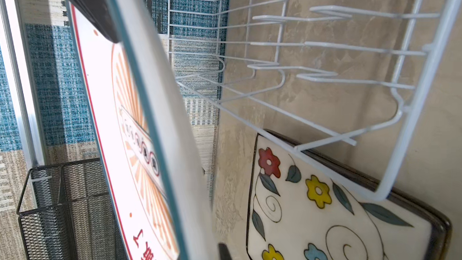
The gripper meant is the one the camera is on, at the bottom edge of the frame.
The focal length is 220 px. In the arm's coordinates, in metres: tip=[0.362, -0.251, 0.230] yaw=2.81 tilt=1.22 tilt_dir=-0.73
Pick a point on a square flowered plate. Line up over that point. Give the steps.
Square flowered plate: pixel (347, 257)
Where the gripper would land: (460, 186)
Error right in the picture ≈ -0.061 m
Error up in the picture ≈ -0.083 m
Picture right, in the arm's axes = (cos(yaw), sin(yaw)) = (cos(2.81), sin(2.81)) = (-0.946, 0.326)
Picture up, in the arm's axes = (-sin(yaw), cos(yaw)) = (-0.326, -0.946)
Move = error right * picture right + error up * picture up = -0.061 * (-0.946, 0.326) + (-0.083) * (-0.326, -0.946) = (0.085, 0.059) m
Goal = tip + move = (0.362, -0.251) + (0.085, 0.059) = (0.447, -0.192) m
Length of the move = sqrt(0.085^2 + 0.059^2) = 0.103 m
Lined up to begin with (within 0.02 m)? 0.103 >= 0.02, so no
